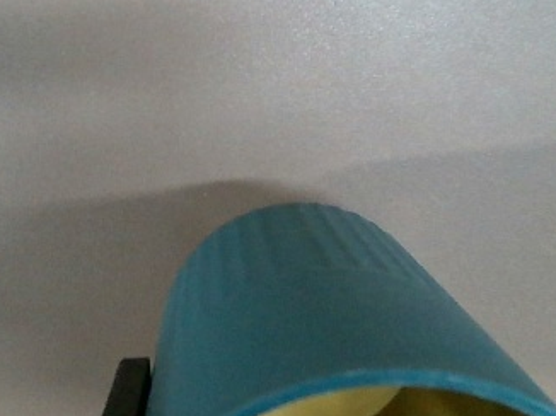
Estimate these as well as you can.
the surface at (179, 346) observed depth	5.4 inches
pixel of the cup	(333, 321)
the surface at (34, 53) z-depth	7.8 inches
